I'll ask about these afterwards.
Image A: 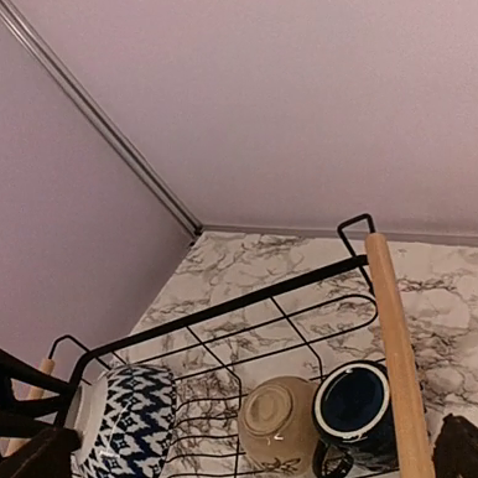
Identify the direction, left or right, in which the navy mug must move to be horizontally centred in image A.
Left.

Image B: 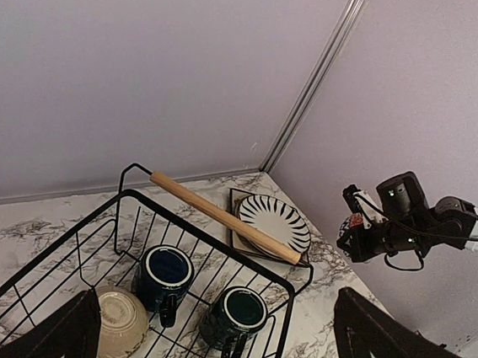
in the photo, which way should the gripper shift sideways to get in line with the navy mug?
Left.

